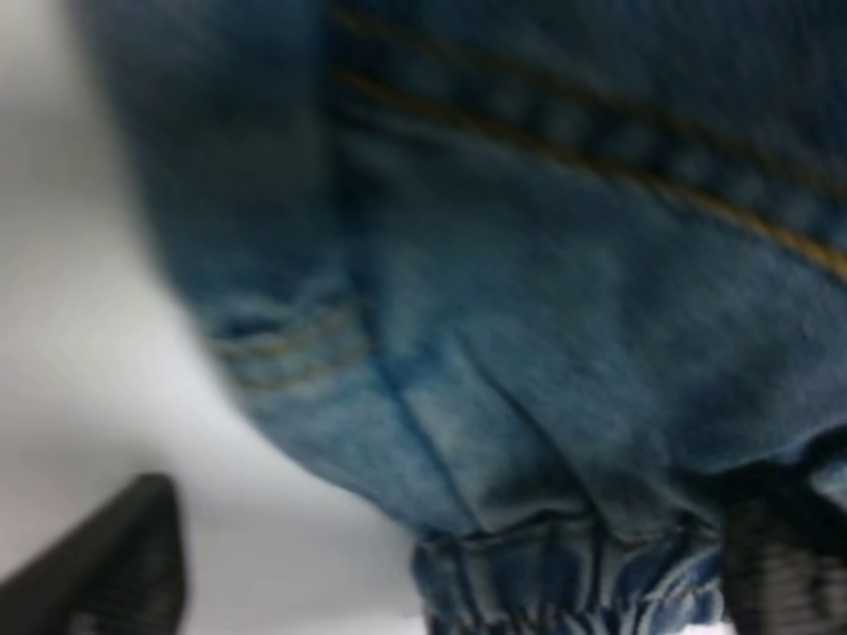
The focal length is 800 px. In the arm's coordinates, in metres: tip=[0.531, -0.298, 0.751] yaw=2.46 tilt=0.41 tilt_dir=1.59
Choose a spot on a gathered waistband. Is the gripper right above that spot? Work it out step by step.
Gathered waistband: at (556, 582)
Spot straight below the gripper: (444, 518)
Gap right in the image ≈ 0.018 m
Gap up in the image ≈ -0.016 m
Image right, in the arm's axes = (cos(yaw), sin(yaw)) = (cos(2.46), sin(2.46)) = (-0.777, 0.630)
Image up, in the arm's axes = (-sin(yaw), cos(yaw)) = (-0.630, -0.777)
Move = gap right · image right + gap up · image up = 0.018 · (-0.777, 0.630) + (-0.016) · (-0.630, -0.777) = (-0.004, 0.024) m
New position = tip + move = (0.531, -0.298) + (-0.004, 0.024) = (0.527, -0.274) m
Length of the move = √((-0.004)² + 0.024²) = 0.024 m
Lined up (within 0.02 m)? 0.024 ≥ 0.02, so no
